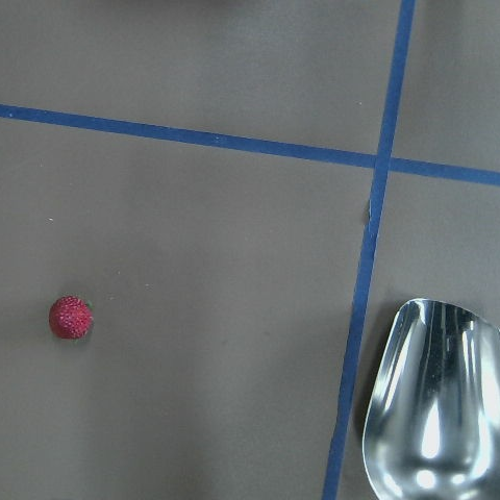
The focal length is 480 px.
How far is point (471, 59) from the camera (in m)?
0.352
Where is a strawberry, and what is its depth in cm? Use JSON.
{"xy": [70, 315], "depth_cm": 34.5}
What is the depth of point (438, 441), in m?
0.331
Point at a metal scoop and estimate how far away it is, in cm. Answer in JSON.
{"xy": [439, 421], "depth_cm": 33.3}
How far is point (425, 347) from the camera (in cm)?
33.9
